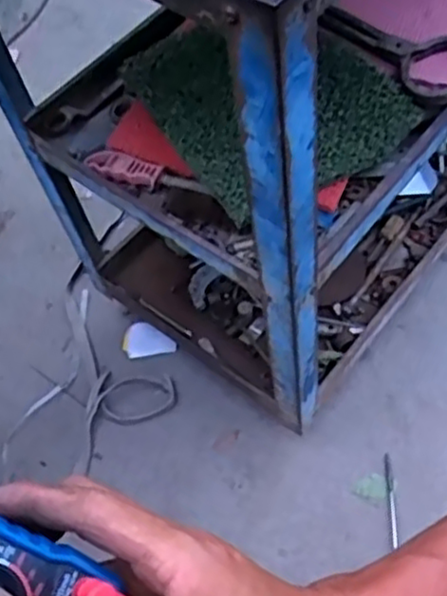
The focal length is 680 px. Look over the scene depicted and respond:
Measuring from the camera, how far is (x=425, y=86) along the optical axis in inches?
27.74

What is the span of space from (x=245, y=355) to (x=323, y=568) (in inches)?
11.51

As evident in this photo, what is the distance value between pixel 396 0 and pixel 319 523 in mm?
628

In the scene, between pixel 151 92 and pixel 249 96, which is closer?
pixel 249 96

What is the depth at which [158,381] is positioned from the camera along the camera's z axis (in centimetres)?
100.2

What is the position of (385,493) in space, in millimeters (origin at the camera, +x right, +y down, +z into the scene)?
(217, 260, 905)

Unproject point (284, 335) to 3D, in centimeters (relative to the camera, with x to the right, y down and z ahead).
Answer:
(6.1, 3.8, 68.6)

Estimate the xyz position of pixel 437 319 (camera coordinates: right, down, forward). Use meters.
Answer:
(0.320, 0.032, 1.019)

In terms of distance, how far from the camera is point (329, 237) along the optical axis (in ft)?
2.160

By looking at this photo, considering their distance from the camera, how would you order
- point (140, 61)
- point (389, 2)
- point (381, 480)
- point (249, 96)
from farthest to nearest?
point (381, 480), point (140, 61), point (389, 2), point (249, 96)

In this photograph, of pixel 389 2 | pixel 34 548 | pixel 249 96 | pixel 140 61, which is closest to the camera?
pixel 34 548

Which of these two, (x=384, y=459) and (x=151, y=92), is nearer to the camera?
(x=151, y=92)

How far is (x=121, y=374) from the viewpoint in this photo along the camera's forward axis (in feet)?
3.344

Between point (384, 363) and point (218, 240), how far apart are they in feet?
1.382

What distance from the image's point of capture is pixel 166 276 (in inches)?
39.59

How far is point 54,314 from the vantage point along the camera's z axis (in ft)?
3.624

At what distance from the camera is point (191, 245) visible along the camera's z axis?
2.208 ft

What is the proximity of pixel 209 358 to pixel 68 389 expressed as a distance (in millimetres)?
237

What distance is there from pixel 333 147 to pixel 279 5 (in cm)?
31.6

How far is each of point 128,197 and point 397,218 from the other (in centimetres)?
46.3

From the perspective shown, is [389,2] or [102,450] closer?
[389,2]

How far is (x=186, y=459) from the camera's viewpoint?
937 millimetres

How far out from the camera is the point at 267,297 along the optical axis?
2.103 ft
